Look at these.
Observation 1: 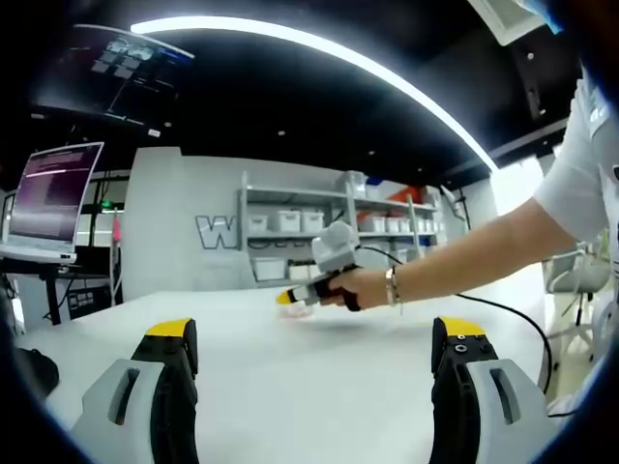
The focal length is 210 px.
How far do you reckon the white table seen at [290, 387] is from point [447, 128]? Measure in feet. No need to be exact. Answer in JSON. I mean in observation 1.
{"result_ft": 13}
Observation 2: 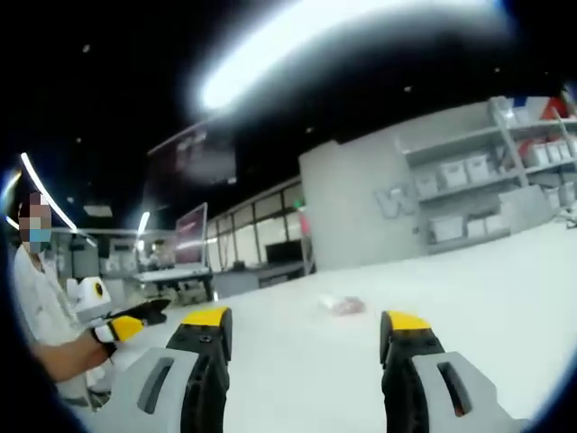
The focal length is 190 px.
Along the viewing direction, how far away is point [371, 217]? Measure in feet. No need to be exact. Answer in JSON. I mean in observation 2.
{"result_ft": 9}
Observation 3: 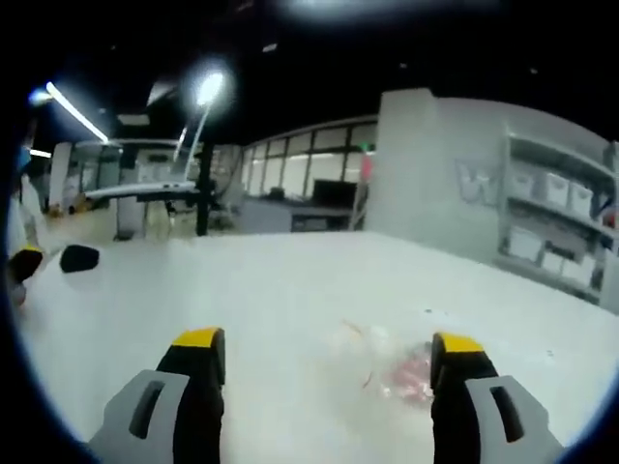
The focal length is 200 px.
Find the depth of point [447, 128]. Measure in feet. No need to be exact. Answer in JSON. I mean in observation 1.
{"result_ft": 9}
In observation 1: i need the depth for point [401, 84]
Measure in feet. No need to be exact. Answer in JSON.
{"result_ft": 4}
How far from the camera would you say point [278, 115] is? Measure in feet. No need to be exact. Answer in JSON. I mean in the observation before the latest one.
{"result_ft": 8}
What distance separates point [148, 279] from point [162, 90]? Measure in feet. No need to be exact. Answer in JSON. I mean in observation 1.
{"result_ft": 8}
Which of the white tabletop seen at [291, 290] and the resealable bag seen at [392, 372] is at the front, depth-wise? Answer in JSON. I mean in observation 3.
{"result": "resealable bag"}
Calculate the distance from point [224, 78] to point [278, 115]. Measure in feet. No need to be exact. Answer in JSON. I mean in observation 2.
{"result_ft": 4}
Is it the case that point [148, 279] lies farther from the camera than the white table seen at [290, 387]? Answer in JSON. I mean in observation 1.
{"result": true}
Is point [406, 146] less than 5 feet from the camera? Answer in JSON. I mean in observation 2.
{"result": false}
